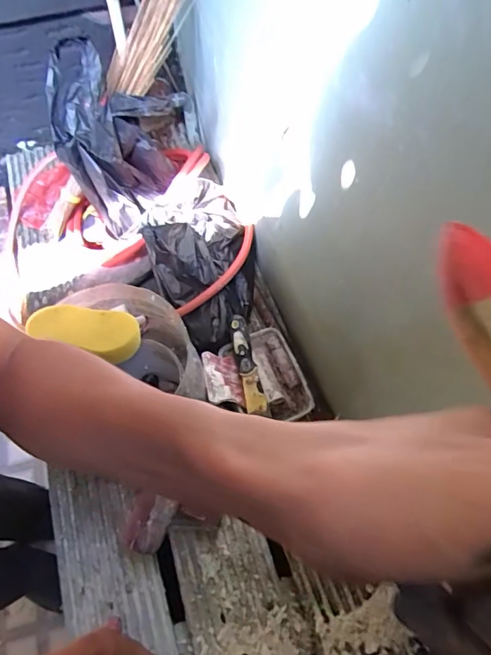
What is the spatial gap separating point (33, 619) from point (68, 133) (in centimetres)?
115.2

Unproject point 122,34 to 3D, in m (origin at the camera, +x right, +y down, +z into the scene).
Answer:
(-0.256, -0.609, 0.964)

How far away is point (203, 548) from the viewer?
0.711 meters

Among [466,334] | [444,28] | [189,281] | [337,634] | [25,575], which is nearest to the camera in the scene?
[466,334]

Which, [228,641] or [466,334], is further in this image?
[228,641]

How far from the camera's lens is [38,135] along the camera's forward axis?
114.6 centimetres

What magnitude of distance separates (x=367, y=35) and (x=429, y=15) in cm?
6.3

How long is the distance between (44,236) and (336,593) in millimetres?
892

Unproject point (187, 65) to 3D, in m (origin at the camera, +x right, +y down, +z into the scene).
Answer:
(-0.126, -0.564, 1.002)

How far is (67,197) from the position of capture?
3.150 ft

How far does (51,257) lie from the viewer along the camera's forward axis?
1.045 meters

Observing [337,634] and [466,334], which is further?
[337,634]

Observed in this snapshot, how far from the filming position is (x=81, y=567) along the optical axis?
70.8cm

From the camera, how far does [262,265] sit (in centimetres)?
86.5

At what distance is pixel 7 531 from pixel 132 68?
3.200ft

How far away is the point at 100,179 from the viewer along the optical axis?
852 millimetres

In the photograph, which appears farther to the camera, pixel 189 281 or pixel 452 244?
pixel 189 281

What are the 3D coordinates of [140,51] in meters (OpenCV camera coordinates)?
(-0.189, -0.497, 0.836)

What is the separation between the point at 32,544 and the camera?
120.1cm

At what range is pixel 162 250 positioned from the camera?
808 mm

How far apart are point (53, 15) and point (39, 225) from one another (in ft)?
1.387

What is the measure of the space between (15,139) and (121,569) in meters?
1.001

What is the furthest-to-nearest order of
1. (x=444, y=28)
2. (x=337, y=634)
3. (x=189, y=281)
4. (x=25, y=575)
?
(x=25, y=575) → (x=189, y=281) → (x=337, y=634) → (x=444, y=28)
